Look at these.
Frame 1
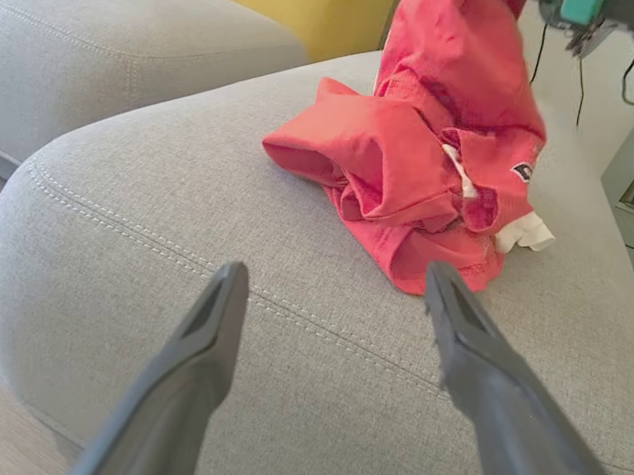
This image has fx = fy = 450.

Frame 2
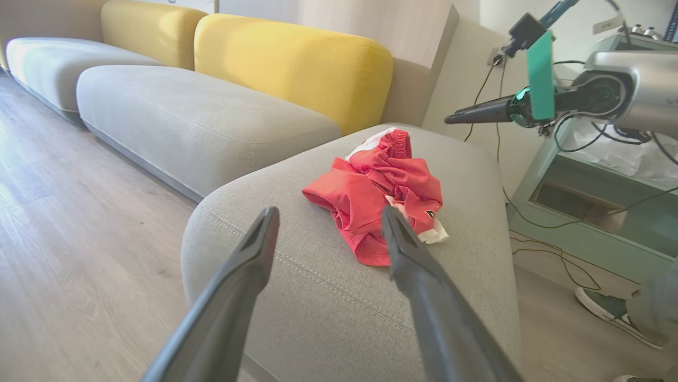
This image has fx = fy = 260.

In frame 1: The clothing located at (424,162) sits twenty-seven centimetres from the camera.
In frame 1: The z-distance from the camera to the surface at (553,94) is one hundred twenty-seven centimetres.
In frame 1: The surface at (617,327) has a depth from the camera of thirty-one centimetres.
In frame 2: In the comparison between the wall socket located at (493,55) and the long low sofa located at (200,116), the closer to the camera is the long low sofa.
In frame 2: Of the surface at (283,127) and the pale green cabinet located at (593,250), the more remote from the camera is the pale green cabinet located at (593,250).
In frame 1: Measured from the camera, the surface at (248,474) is thirty centimetres away.
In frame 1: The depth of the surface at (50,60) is sixty centimetres.
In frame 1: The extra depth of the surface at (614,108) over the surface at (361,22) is twenty-one centimetres.
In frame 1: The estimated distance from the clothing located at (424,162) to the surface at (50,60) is fifty-six centimetres.
